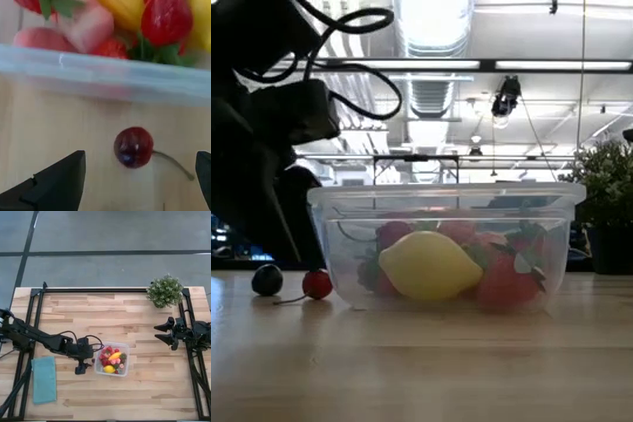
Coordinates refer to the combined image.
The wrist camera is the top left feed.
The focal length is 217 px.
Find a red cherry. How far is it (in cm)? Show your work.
Location: (133, 147)
Edge pixels: (133, 127), (133, 168)
Size in the image = 168 - 127 = 41 px
Actual size: about 2.3 cm
Distance from the camera = focal length * actual size / size in the image = 217 * 2.3 / 41 = 12.2 cm
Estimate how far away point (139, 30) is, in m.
0.125
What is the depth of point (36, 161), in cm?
13.1
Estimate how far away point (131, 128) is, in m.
0.124
